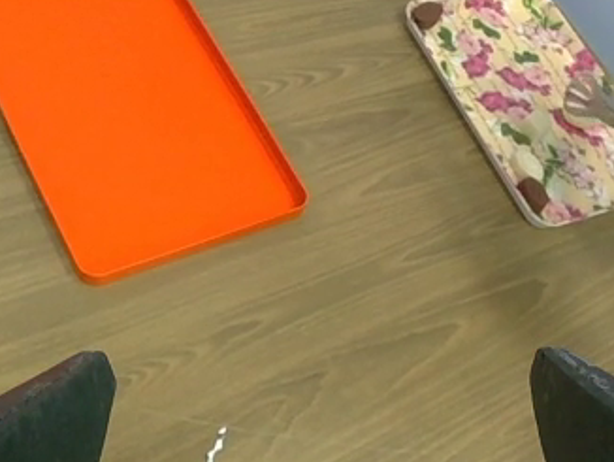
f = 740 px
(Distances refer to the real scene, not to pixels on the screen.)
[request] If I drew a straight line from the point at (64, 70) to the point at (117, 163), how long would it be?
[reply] About 10.2 centimetres.
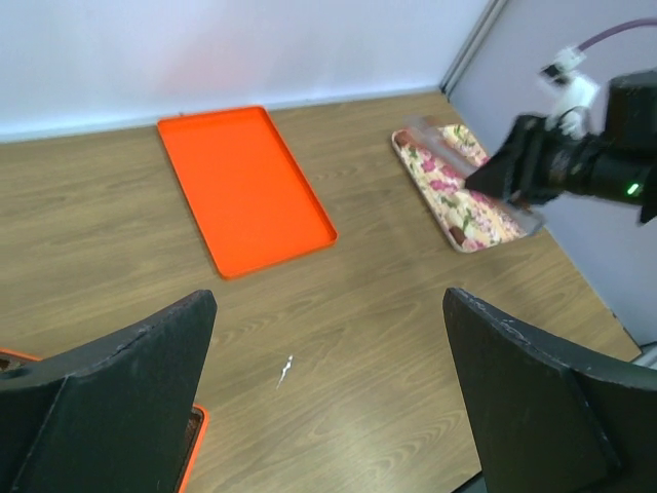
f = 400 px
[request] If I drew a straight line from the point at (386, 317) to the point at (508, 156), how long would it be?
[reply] About 29.4 centimetres.
